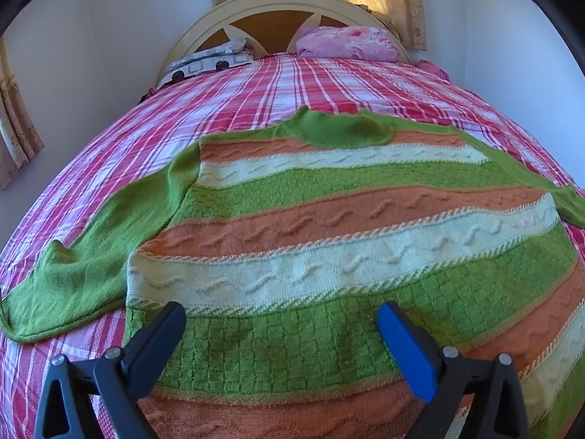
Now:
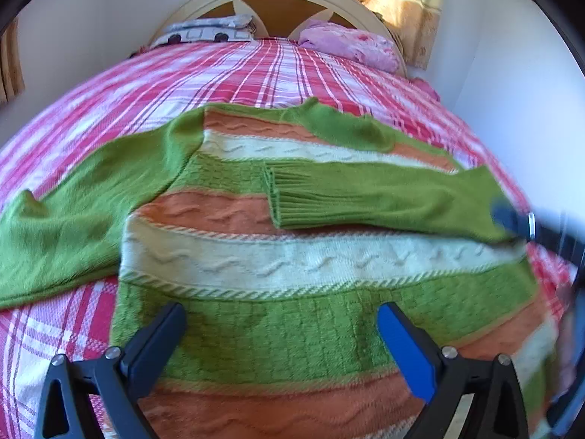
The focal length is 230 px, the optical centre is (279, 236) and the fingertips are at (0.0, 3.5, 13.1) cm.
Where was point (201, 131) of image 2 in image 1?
[198, 165]
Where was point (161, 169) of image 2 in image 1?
[165, 207]
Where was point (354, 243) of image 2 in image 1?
[342, 248]
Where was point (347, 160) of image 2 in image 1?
[341, 162]
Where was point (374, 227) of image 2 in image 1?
[365, 226]
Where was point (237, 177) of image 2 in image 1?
[230, 202]
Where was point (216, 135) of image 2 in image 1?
[212, 166]
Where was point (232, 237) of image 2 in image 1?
[222, 259]
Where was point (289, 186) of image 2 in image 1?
[277, 201]
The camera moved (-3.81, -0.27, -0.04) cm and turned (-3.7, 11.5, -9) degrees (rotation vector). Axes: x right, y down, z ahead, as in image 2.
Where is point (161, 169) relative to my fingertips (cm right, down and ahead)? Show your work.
Match in image 1: (165, 207)
Lens distortion: large, but it mostly cancels out here
Corrected for the turn = (165, 207) rotated by (3.7, -11.5, 9) degrees = (107, 163)
Parallax in x = 107 - 161 = -54 px
Pixels from centre = 107 - 279 = -172 px
Depth = (focal length · move right - pixels from centre · move ahead) / parallax = (230 · (-3.81) - (-172) · (-0.04)) / (-54) = (-876.3 - 6.88) / (-54) = -883.18 / (-54) = 16.4 cm
Right of the camera ≈ -9.5 cm
Down from the camera ≈ -5.4 cm
From the fingertips = (right, down, depth) - fingertips = (-9.5, -5.4, 16.4) - (0.0, 3.5, 13.1) = (-9.5, -8.9, 3.3) cm
Would the fingertips close on that exact spot? no
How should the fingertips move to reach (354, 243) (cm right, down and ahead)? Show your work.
Match in image 1: (342, 248)
Lens distortion: small
Corrected for the turn = (342, 248) rotated by (3.7, -11.5, 9) degrees = (293, 239)
Parallax in x = 293 - 354 = -61 px
Pixels from centre = 293 - 279 = 14 px
Depth = (focal length · move right - pixels from centre · move ahead) / parallax = (230 · (-3.81) - 14 · (-0.04)) / (-61) = (-876.3 - (-0.56)) / (-61) = -875.74 / (-61) = 14.4 cm
Right of the camera = (x - centre x) · depth / focal length = (354 - 279) · 14.4 / 230 = 4.7 cm
Down from the camera = (y - centre y) · depth / focal length = (243 - 236) · 14.4 / 230 = 0.4 cm
From the fingertips = (right, down, depth) - fingertips = (4.7, 0.4, 14.4) - (0.0, 3.5, 13.1) = (4.7, -3.1, 1.3) cm
Would the fingertips close on that exact spot? no
